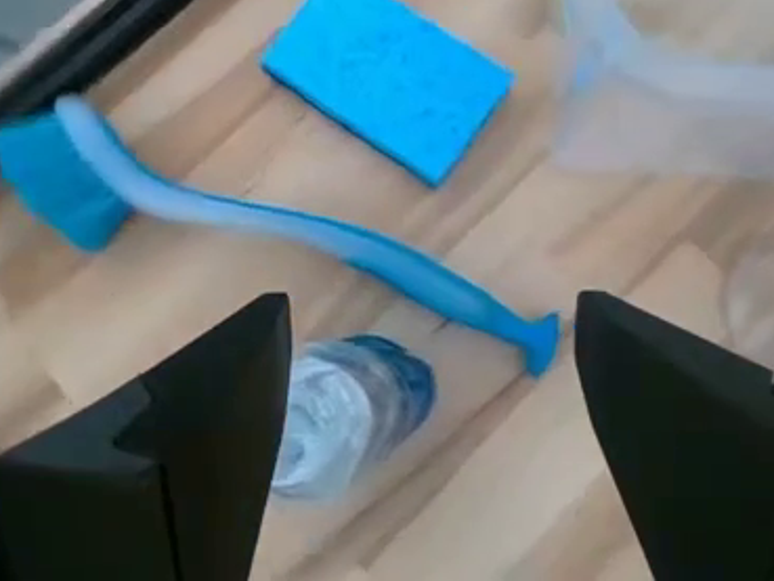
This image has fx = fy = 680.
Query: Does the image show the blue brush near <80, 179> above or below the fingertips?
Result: above
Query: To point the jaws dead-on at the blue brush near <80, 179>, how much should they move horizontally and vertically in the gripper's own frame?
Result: left 5.5 inches; down 1.3 inches
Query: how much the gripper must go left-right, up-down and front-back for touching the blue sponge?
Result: left 0.3 inches; up 0.3 inches; forward 8.8 inches
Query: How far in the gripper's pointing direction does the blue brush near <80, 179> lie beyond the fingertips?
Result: 7.3 inches
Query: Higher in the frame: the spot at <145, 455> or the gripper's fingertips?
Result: the gripper's fingertips
